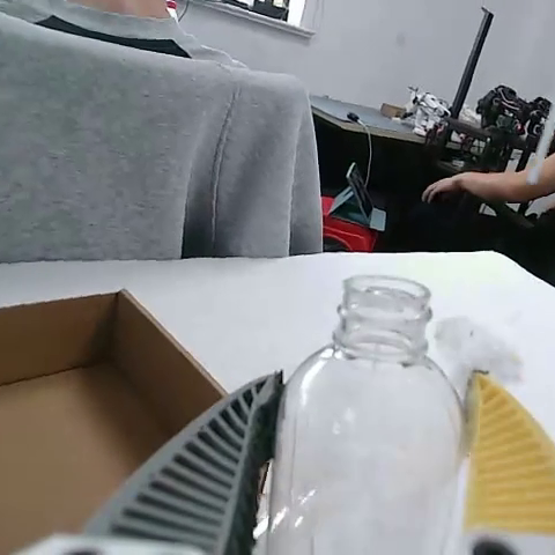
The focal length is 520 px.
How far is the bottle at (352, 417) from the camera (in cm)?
11.1
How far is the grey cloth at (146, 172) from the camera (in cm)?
43.2
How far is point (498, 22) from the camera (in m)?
2.886
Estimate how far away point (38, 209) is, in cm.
40.2
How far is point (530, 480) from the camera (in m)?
0.091
